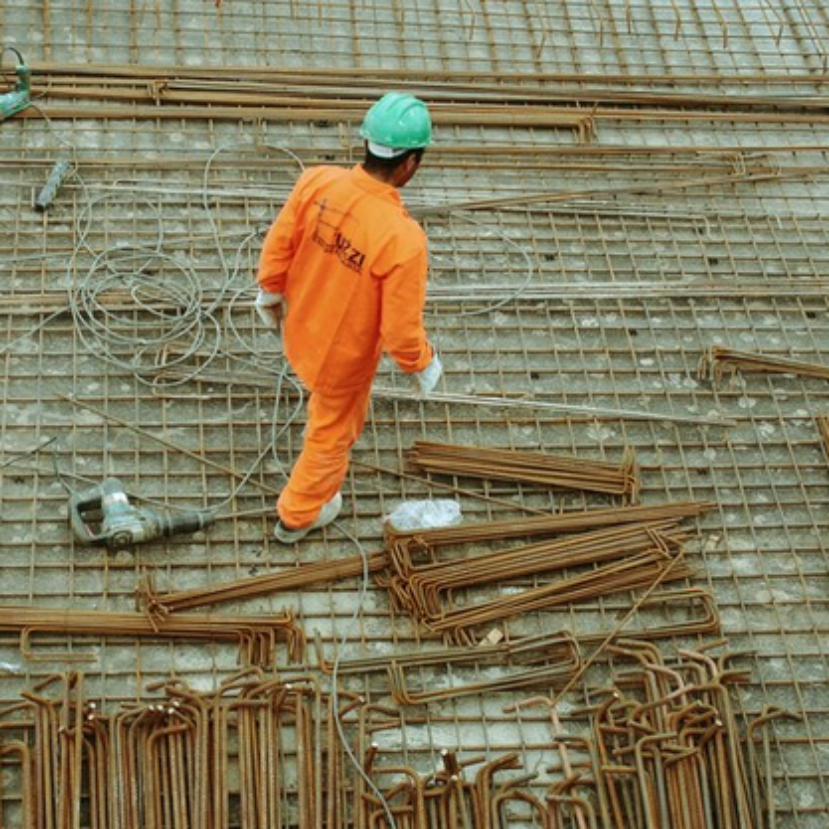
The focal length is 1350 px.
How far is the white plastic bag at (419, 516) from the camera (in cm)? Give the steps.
Endpoints: (385, 520), (461, 510)
True size: about 32.2 cm
Size in the image = sqrt((461 - 385)^2 + (520 - 510)^2) = 77 px
Depth = focal length * true size / size in the image = 1350 * 32.2 / 77 = 564.5 cm
